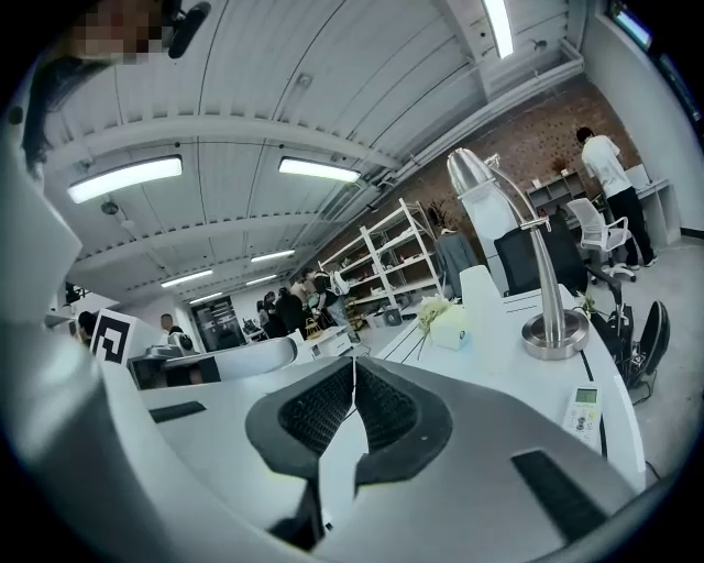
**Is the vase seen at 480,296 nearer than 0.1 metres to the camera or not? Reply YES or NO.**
NO

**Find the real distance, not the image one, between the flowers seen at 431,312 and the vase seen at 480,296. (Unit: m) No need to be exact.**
They're about 0.32 metres apart.

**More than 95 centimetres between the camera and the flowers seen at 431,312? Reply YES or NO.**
NO

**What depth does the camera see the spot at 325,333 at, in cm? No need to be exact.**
I'd estimate 261 centimetres.

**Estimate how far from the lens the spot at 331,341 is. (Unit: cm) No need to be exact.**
It's 247 centimetres away.

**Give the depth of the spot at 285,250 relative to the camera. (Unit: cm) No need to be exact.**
Its depth is about 428 centimetres.

